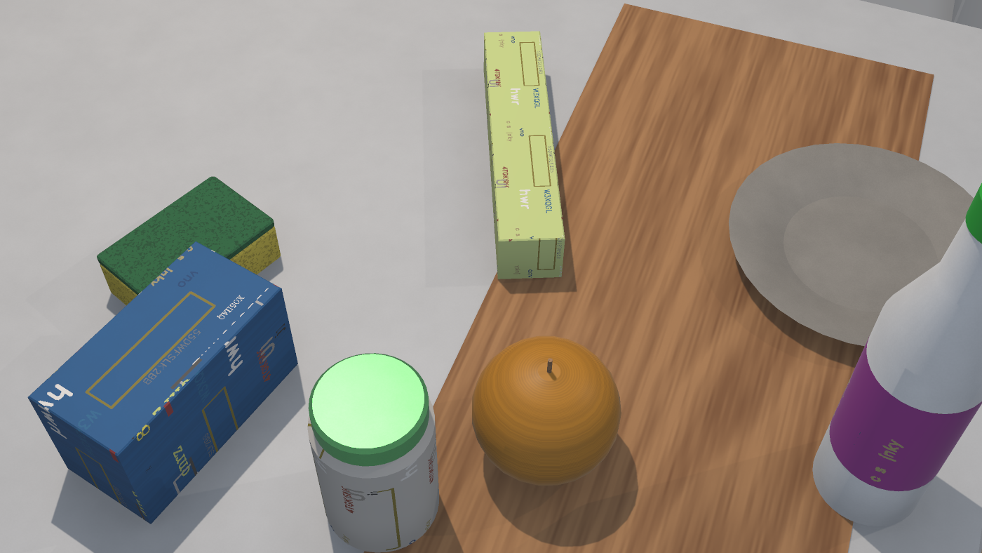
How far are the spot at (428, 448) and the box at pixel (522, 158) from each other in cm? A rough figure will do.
26 cm
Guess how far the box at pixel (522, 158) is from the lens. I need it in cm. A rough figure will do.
74 cm
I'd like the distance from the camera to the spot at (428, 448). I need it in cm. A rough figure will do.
55 cm
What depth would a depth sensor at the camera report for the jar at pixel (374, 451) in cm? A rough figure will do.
53 cm
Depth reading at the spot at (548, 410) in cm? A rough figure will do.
58 cm
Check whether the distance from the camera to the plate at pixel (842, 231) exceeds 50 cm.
yes
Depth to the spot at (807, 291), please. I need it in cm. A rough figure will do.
72 cm
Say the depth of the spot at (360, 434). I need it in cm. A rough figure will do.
53 cm
